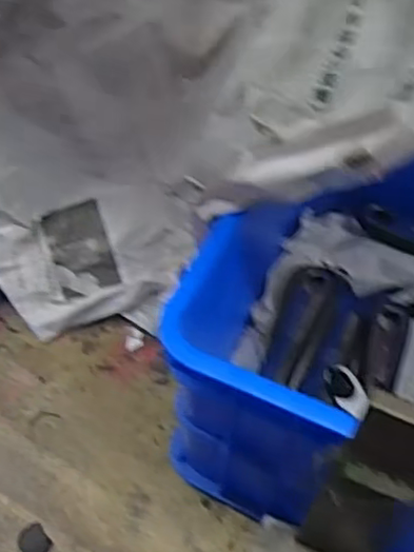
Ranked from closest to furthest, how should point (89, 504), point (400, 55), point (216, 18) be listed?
1. point (400, 55)
2. point (89, 504)
3. point (216, 18)

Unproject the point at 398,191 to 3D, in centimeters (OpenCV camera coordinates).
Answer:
(16.8, -7.4, 61.7)

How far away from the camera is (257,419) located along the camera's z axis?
393mm

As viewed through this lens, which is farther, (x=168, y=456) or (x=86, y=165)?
(x=86, y=165)

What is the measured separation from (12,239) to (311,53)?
0.31 meters

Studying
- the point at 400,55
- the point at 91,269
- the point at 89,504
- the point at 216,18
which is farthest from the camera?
the point at 91,269

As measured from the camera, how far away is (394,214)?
62.6 cm

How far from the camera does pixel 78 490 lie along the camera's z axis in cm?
52.1

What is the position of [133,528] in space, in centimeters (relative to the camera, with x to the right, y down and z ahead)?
(-5.8, 19.8, 50.7)

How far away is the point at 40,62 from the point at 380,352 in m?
0.38

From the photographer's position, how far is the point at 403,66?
458mm

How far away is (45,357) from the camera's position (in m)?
0.60

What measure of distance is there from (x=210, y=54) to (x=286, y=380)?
283 mm

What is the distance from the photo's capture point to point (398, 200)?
0.62m

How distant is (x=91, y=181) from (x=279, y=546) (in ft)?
1.20

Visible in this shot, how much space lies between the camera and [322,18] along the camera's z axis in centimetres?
48.8

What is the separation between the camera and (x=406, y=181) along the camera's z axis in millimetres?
610

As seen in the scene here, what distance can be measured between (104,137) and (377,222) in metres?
0.27

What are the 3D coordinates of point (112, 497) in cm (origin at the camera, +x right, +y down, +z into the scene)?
(-7.6, 17.8, 51.8)

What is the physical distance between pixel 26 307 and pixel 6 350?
44 mm

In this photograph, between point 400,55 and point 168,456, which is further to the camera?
point 168,456

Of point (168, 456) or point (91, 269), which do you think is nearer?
point (168, 456)

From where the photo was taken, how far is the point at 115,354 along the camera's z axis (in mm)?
601
